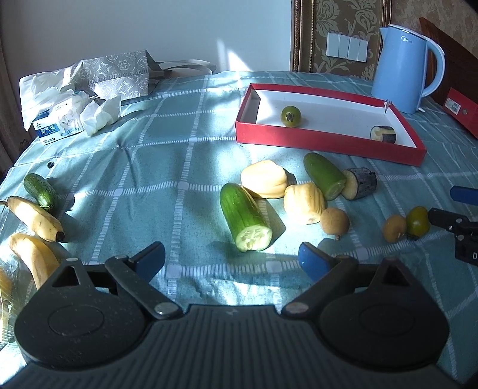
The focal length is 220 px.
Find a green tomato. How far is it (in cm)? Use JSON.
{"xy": [291, 116], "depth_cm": 32.2}
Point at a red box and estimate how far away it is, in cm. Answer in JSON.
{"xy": [337, 120], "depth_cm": 36.9}
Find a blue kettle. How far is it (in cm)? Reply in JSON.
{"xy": [399, 80], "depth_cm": 40.1}
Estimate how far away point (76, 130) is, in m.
0.394
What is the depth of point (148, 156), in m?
0.309
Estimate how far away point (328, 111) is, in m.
0.393
